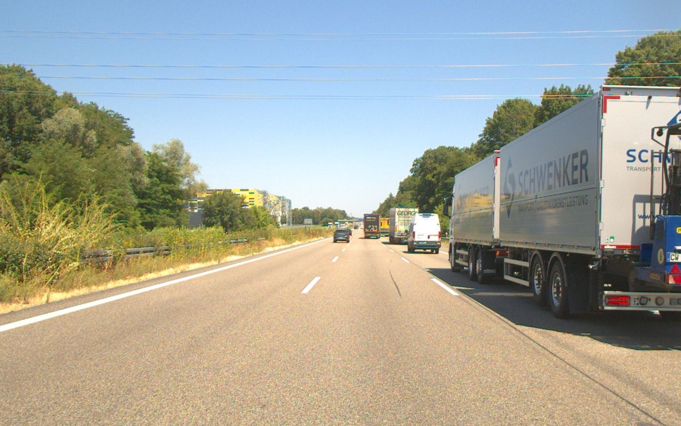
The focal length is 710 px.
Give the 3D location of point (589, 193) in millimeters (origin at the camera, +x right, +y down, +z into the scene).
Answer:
(3856, -287, 10815)

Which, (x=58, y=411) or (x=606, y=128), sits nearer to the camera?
(x=58, y=411)

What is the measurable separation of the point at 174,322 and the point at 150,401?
537 centimetres

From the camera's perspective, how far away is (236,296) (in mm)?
16477

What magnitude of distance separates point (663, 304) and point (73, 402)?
7.39 meters

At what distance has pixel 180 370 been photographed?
7733mm

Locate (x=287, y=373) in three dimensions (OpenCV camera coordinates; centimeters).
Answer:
(-57, 165, 768)

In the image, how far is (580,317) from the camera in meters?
11.5

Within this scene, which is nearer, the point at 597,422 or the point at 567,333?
the point at 597,422

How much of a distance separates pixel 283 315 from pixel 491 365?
5.32 metres

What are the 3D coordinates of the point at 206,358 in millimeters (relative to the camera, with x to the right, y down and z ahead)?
(-1596, 1646, 8512)

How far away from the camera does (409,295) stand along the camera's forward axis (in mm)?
16885

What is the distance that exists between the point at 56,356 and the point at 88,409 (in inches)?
113

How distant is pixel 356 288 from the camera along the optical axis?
1885cm

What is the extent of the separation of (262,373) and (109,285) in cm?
1204

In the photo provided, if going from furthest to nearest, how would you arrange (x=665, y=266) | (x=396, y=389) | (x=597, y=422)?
(x=665, y=266) → (x=396, y=389) → (x=597, y=422)

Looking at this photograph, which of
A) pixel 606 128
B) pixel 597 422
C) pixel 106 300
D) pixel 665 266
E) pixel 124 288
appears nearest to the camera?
pixel 597 422

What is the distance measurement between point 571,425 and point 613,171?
522cm

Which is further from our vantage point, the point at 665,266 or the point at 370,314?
the point at 370,314

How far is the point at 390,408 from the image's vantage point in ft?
20.1

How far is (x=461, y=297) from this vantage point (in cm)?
1621

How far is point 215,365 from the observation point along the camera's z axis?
8012 mm

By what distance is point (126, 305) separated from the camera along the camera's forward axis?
14218 millimetres
